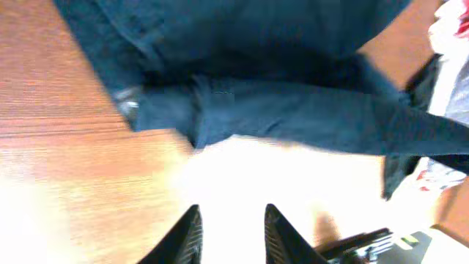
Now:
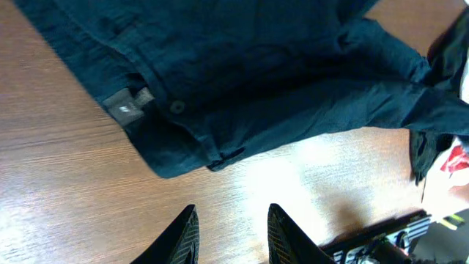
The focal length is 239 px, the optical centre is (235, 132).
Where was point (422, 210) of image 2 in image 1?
[386, 228]
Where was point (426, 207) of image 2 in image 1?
[390, 225]
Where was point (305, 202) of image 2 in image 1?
[289, 213]
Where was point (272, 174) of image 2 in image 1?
[264, 183]
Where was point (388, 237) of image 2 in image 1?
[357, 251]
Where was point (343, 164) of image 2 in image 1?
[326, 179]
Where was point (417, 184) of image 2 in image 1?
[387, 203]
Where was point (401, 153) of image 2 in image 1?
[376, 173]
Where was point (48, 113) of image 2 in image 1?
[62, 105]
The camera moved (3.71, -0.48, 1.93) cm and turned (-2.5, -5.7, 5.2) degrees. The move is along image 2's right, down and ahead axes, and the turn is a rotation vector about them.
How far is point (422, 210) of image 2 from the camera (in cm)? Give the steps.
Same point in image 1: (386, 228)
Lens distortion: small
Without the rotation = (386, 228) rotated by (2.5, 5.7, -5.2) degrees = (427, 207)
Disparity in x = 427 - 422 = 5 px, too small to triangulate
Depth by eye ≈ 63.0 cm
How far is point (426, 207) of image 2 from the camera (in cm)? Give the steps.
Same point in image 1: (390, 225)
Lens distortion: small
Without the rotation = (390, 225) rotated by (2.5, 5.7, -5.2) degrees = (432, 203)
Disparity in x = 432 - 426 = 6 px, too small to triangulate
Depth by eye ≈ 62.9 cm
